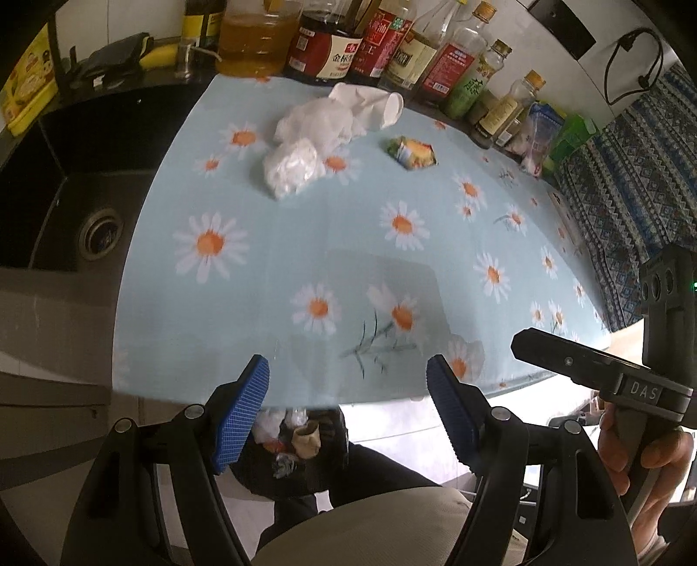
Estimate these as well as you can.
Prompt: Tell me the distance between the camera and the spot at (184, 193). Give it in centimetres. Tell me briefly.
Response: Maybe 19.9 centimetres.

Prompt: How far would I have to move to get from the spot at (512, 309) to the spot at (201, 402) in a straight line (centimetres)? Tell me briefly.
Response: About 34.0 centimetres, straight-line.

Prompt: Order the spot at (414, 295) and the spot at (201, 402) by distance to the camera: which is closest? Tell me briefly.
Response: That's the spot at (201, 402).

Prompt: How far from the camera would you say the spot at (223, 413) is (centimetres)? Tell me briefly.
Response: Maybe 7.2 centimetres.

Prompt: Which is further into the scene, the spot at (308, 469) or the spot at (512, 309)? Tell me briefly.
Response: The spot at (308, 469) is more distant.

